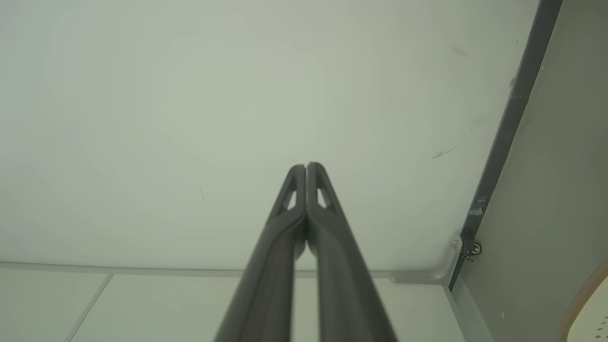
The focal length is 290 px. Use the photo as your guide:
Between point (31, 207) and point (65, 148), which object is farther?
point (31, 207)

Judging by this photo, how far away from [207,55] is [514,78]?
0.727 meters

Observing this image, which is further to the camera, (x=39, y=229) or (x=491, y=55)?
(x=39, y=229)

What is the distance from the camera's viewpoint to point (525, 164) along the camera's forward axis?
729 mm

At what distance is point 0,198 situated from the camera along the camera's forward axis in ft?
2.868

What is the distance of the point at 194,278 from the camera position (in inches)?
40.18

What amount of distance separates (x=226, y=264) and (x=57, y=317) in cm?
54.4

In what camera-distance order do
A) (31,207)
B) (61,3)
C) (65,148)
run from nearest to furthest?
(61,3) < (65,148) < (31,207)

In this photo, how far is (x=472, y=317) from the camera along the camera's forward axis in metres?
0.941

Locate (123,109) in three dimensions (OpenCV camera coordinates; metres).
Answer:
(-0.465, -0.159, 0.714)

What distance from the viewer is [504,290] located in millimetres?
828

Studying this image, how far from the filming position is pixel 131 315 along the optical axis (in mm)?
889

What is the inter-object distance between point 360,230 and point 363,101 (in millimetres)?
445

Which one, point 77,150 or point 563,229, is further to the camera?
point 77,150

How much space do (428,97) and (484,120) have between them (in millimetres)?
168

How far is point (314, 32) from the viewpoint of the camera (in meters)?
0.629

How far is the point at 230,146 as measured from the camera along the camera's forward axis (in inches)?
30.99

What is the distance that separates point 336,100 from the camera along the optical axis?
28.33 inches

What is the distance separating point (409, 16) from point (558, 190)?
0.495 metres

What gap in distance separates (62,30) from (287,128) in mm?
567

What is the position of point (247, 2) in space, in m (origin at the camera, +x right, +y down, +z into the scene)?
(-0.119, -0.357, 0.592)

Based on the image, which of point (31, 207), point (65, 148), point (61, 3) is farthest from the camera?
point (31, 207)

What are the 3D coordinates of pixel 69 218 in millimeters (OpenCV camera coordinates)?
(-789, 159, 923)
